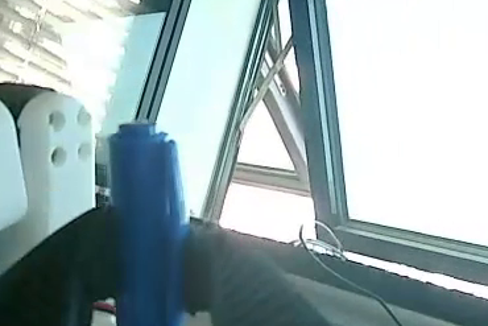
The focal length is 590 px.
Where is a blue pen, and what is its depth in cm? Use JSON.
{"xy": [145, 232], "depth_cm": 12.1}
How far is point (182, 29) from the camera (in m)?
0.825
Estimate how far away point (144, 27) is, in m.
0.817
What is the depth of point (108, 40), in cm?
78.2
